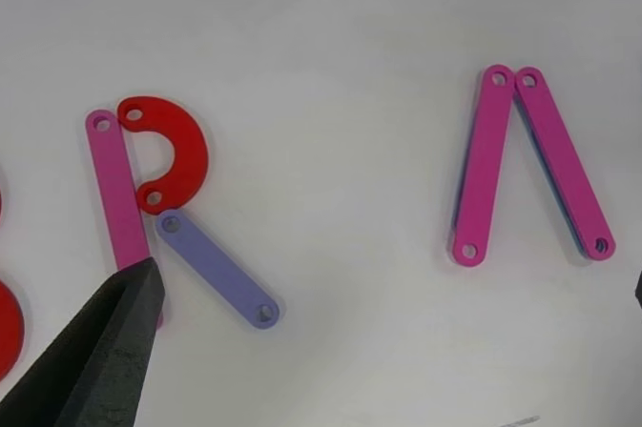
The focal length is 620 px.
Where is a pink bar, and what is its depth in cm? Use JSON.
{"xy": [553, 143], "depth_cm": 38.5}
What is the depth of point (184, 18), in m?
0.37
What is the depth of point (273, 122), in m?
0.37
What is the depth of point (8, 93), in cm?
34.5
